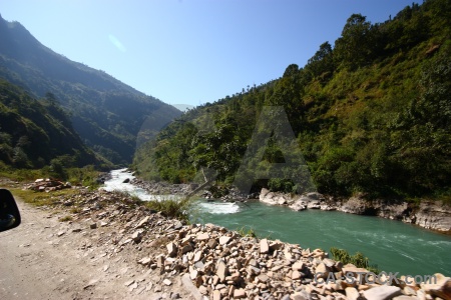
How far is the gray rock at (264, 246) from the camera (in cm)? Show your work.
Opposite edges: (263, 238), (264, 253)
True size ≈ 29.8 cm
Size in the image = √((264 − 263)² + (253 − 238)²) = 15 px
Focal length ≈ 230 px
Distance from the camera = focal length × true size / size in the image = 230 × 29.8 / 15 = 456.9 cm
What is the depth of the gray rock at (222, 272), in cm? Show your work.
Opposite edges: (222, 260), (221, 282)
True size ≈ 38.0 cm
Size in the image = √((222 − 221)² + (282 − 260)²) = 22 px
Distance from the camera = focal length × true size / size in the image = 230 × 38.0 / 22 = 397.3 cm
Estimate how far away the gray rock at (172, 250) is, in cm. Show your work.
Opposite edges: (171, 241), (171, 256)
True size ≈ 31.9 cm
Size in the image = 256 − 241 = 15 px
Distance from the camera = focal length × true size / size in the image = 230 × 31.9 / 15 = 489.1 cm
